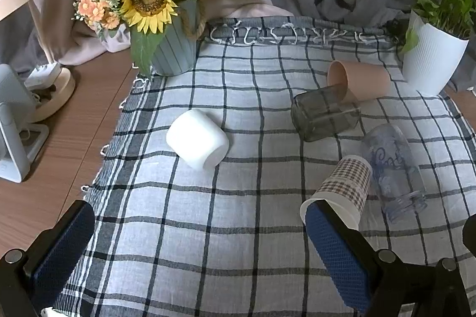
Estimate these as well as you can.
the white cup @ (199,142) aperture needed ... 8.2 cm
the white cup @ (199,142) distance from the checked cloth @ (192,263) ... 15.0 cm
